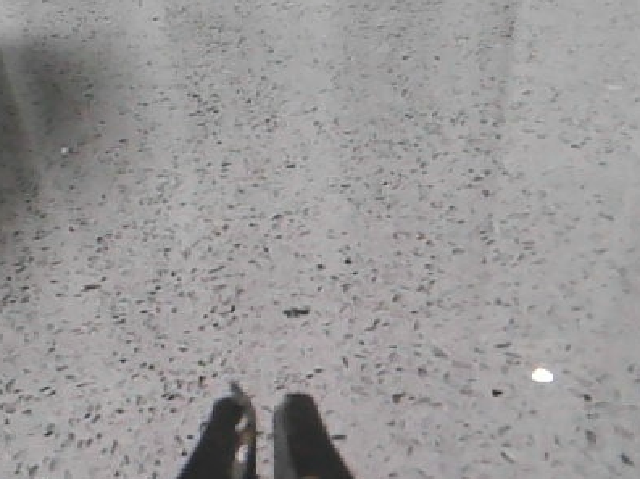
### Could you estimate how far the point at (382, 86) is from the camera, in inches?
11.0 inches

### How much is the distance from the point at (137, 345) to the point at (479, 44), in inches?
7.2 inches

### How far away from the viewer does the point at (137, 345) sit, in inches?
7.2 inches

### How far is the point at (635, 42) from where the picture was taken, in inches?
11.6 inches

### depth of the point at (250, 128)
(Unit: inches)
10.3 inches

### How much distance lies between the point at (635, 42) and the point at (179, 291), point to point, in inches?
7.7 inches

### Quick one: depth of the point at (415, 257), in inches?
8.1 inches

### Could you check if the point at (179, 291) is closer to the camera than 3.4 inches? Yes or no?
No

